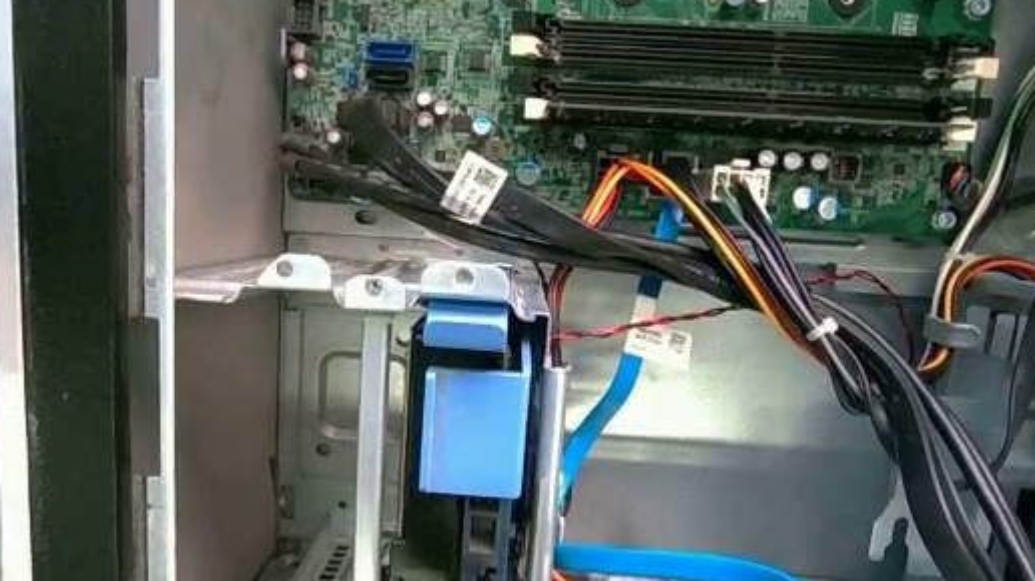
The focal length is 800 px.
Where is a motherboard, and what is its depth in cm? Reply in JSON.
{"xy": [777, 21], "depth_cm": 27.3}
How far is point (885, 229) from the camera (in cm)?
28.5
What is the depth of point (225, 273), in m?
0.19
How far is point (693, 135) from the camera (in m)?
0.28
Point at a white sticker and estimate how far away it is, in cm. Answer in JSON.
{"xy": [478, 181], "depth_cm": 22.0}
